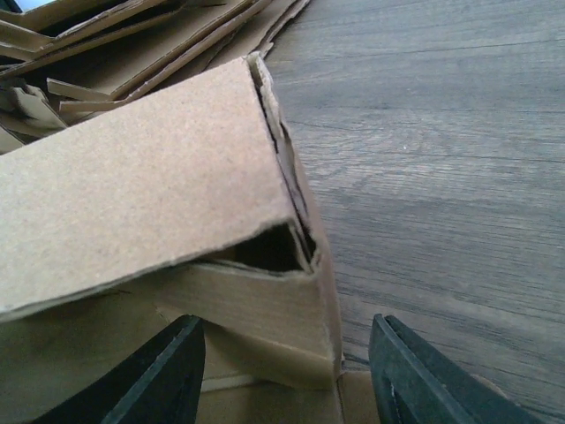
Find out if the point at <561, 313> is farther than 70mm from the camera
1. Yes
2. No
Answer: 1
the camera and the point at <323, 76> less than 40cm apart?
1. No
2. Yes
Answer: 2
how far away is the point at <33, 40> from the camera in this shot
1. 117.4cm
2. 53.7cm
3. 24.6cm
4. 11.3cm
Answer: 3
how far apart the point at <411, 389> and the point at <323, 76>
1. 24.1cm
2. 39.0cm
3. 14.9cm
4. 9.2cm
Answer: 1
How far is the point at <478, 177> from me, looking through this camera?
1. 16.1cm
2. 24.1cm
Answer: 1
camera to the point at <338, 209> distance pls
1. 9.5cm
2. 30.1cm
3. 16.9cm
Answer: 3
